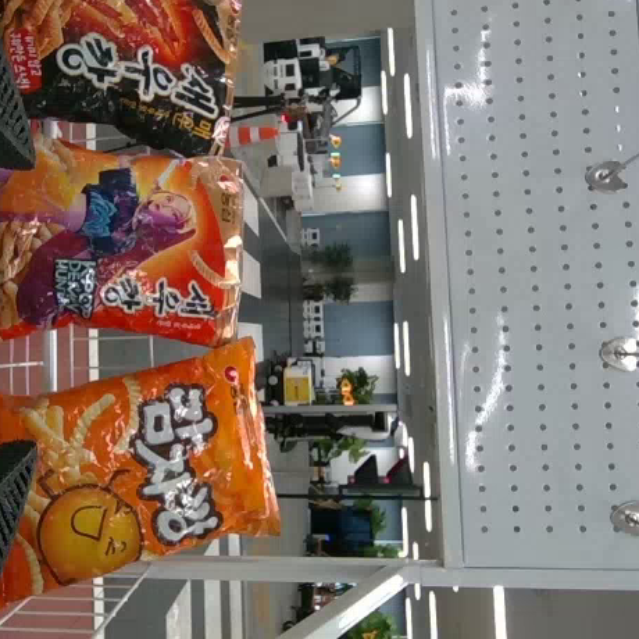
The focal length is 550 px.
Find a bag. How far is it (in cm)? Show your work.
Position in the image: (153, 464)
Endpoints: (104, 379), (139, 559)
Size in pixels = sqrt((139 - 104)^2 + (559 - 379)^2) = 183 px
Real size ≈ 14.1 cm
Distance from the camera = focal length * real size / size in pixels = 550 * 14.1 / 183 = 42.4 cm
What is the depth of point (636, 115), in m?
0.465
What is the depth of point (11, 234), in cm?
41.5
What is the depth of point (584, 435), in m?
0.442
